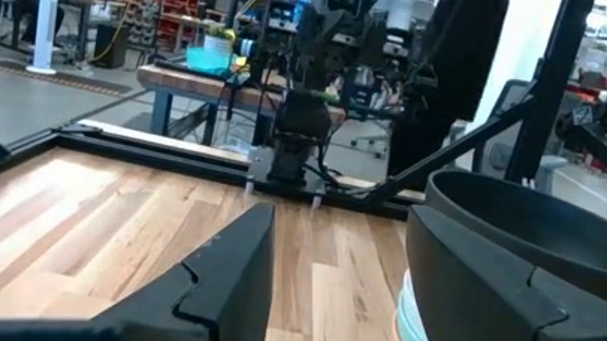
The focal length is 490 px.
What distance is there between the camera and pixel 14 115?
359.5cm

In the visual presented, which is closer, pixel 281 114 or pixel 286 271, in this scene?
pixel 286 271

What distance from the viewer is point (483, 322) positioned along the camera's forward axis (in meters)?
0.073

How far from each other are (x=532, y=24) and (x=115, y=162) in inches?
145.87

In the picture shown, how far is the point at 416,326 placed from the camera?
316 millimetres

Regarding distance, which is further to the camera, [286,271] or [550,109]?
[550,109]

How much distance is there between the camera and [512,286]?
0.070 metres

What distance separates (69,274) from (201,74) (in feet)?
5.086

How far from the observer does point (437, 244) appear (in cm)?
8.8

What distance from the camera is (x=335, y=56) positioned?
57.6 centimetres

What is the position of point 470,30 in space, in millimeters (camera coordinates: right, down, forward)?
(622, -522, 1774)

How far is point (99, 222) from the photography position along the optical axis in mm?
557

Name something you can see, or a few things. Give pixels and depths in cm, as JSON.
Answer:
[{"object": "black bowl", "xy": [558, 231], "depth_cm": 36.2}, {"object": "person", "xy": [459, 21], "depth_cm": 177.6}]

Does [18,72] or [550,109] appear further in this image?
[18,72]

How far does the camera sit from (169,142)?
2.844 ft

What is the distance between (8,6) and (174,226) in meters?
6.189

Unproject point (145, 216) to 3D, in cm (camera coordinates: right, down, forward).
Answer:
(-19.3, 5.5, 59.6)

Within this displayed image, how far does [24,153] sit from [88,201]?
6.09 inches
